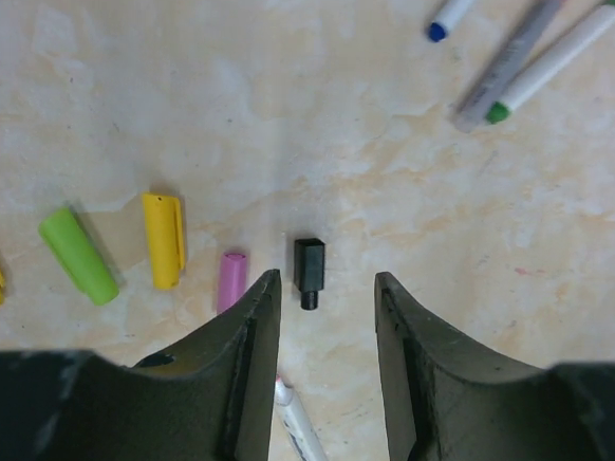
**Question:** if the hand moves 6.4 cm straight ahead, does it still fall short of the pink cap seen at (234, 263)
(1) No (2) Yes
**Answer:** 1

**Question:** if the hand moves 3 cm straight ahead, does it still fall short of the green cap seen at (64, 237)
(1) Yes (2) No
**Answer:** 2

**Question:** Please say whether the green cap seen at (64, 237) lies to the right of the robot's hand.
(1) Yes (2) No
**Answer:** 2

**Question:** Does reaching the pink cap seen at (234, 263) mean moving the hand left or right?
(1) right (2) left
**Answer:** 2

